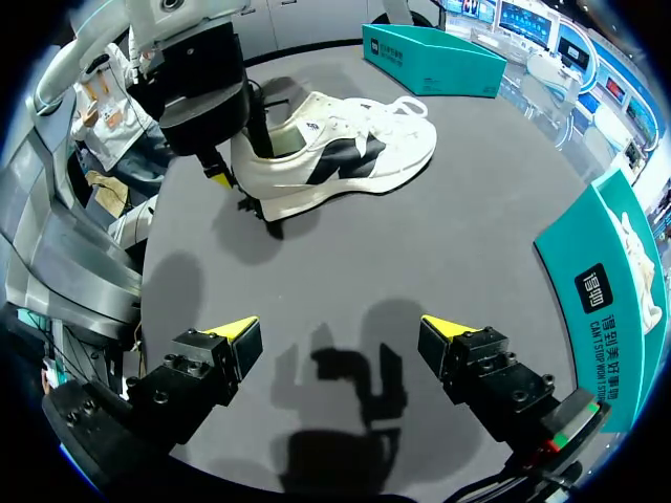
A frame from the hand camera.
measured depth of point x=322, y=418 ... 173 millimeters
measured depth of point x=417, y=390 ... 179 millimeters
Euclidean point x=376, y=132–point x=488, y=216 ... 192 millimeters
